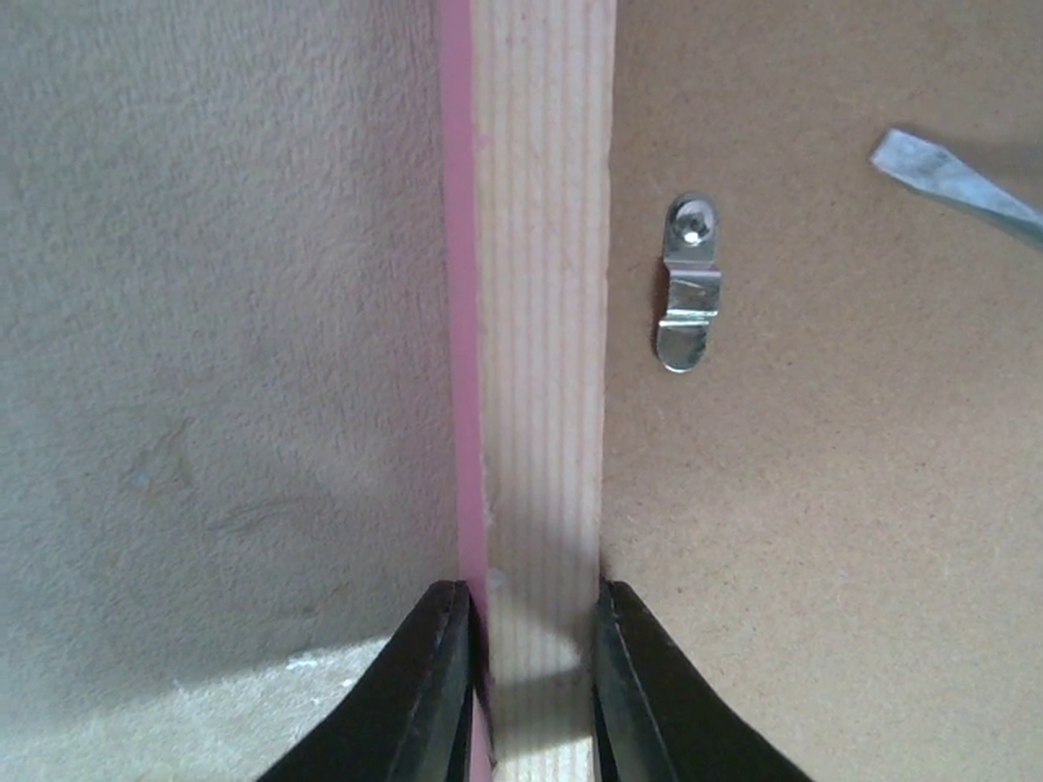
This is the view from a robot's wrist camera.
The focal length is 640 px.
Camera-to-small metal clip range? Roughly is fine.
about 9 cm

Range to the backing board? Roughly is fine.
about 10 cm

